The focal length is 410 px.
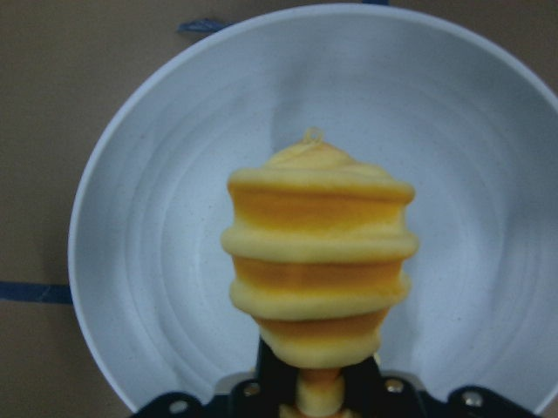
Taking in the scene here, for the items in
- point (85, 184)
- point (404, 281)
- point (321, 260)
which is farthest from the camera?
point (404, 281)

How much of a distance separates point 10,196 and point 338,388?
0.158 meters

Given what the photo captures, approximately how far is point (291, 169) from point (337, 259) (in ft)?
0.092

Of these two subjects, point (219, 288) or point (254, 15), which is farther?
point (219, 288)

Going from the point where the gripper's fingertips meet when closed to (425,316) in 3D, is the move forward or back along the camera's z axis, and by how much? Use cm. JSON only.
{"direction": "forward", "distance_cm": 2.2}

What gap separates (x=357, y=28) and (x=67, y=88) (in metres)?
0.115

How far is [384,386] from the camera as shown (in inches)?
4.45

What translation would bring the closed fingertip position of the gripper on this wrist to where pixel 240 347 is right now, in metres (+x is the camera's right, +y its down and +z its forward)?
(-0.031, 0.007, 0.031)

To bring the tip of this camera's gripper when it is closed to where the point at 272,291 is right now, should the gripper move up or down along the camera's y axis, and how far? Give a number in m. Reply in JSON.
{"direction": "up", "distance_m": 0.034}

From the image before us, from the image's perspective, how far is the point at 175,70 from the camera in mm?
130

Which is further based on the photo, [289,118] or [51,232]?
[51,232]

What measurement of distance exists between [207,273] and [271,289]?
0.236 feet

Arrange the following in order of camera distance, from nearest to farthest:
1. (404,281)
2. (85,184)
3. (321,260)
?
1. (321,260)
2. (85,184)
3. (404,281)

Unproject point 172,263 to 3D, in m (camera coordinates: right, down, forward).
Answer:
(-0.048, 0.024, 0.178)

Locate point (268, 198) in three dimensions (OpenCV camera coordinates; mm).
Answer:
(-4, -3, 112)

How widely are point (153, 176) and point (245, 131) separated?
40mm

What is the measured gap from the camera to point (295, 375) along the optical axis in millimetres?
125

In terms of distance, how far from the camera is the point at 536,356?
0.533ft

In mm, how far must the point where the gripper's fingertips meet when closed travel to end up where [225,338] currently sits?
48

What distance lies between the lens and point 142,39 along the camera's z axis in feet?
0.510

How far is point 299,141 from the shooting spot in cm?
16.2

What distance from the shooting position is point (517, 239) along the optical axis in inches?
6.65

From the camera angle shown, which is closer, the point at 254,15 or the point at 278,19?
the point at 278,19

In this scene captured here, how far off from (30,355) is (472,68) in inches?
9.13

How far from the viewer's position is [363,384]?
121mm

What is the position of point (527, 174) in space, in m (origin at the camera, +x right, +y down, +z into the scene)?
(0.093, -0.013, 0.152)

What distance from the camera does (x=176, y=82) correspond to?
5.29 inches
